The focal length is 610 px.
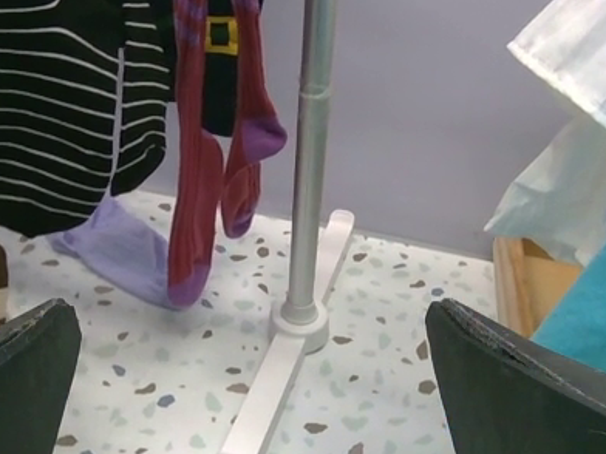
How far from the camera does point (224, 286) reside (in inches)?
25.61

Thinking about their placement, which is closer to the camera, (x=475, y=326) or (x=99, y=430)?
(x=475, y=326)

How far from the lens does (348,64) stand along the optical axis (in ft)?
2.175

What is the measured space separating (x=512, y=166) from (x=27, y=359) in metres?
0.640

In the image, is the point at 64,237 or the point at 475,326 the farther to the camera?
the point at 64,237

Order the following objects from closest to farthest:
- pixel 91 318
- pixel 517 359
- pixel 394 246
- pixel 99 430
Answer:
pixel 517 359
pixel 99 430
pixel 91 318
pixel 394 246

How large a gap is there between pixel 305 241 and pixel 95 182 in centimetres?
21.7

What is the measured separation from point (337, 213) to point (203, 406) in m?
0.308

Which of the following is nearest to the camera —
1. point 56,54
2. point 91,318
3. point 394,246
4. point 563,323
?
point 563,323

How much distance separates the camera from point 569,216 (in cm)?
38.1

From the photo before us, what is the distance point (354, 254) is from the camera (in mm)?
717

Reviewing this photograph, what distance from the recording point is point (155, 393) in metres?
0.530

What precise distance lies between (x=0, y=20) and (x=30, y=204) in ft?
0.348

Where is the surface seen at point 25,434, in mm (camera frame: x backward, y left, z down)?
(-113, 54, 40)

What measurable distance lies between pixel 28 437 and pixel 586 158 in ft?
1.111

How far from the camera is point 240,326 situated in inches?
23.82

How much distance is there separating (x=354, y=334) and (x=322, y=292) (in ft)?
0.186

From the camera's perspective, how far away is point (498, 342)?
0.374 feet

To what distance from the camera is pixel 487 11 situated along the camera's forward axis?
604 mm

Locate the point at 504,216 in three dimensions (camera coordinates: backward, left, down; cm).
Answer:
(-40.1, -12.9, -0.6)

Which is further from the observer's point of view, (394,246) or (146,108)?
(394,246)

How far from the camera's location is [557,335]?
23.9 cm

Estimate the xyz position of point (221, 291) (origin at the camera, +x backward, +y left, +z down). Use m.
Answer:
(-0.643, 0.087, 0.068)
